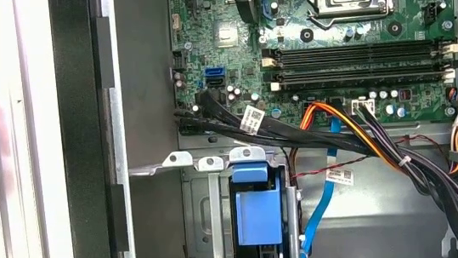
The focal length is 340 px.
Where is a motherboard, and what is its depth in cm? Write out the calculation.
Location: (279, 32)
Edges: (172, 38), (455, 38)
Size in pixels = 455 - 172 = 283 px
Actual size ~ 24.3 cm
Depth = focal length * actual size / size in pixels = 340 * 24.3 / 283 = 29.2 cm
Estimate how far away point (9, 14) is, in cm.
33.2
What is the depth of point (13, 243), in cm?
34.8
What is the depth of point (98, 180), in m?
0.151
